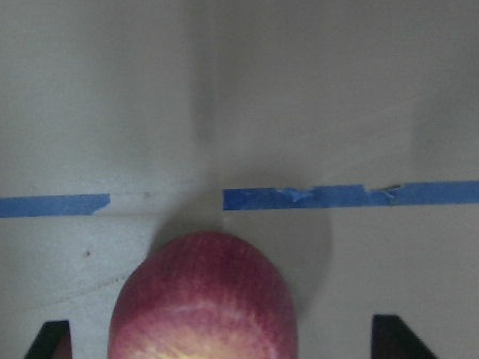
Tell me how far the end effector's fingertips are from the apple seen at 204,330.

6 mm

